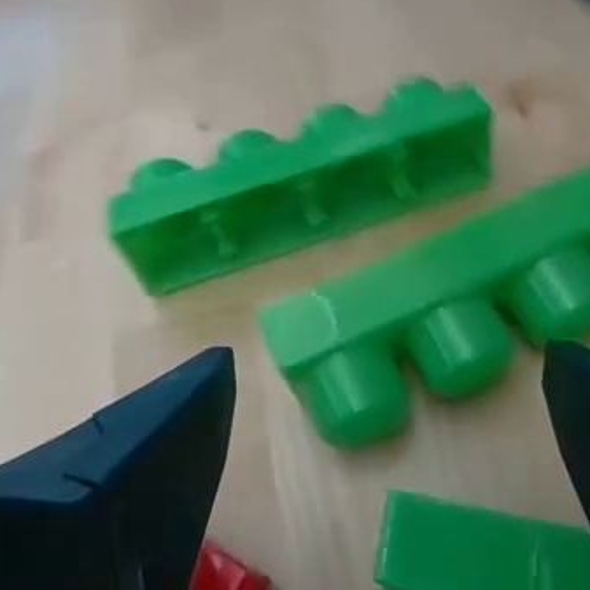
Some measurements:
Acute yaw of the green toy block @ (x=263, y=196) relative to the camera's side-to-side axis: 15°
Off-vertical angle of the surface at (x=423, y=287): 86°
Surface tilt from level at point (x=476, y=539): 3°
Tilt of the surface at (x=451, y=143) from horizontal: 85°
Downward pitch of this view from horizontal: 56°
